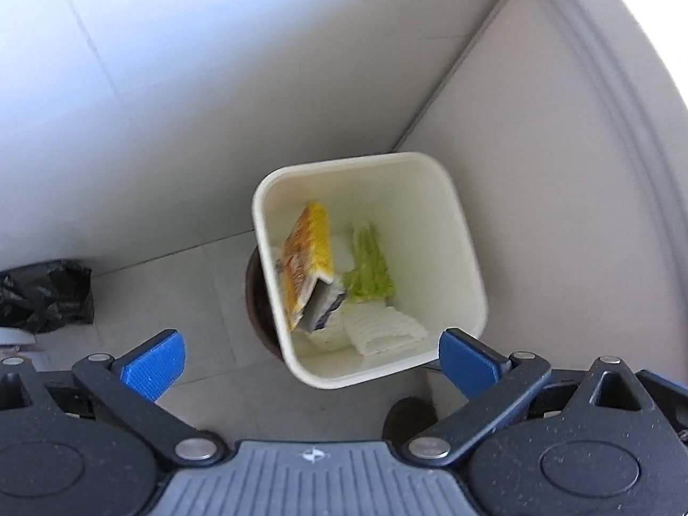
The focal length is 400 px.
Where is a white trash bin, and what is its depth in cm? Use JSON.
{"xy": [405, 195], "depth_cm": 49.6}
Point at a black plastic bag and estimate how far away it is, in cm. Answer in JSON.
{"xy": [48, 296], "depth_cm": 53.5}
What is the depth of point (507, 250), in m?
0.412
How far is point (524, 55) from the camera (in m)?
0.299
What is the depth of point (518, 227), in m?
0.386
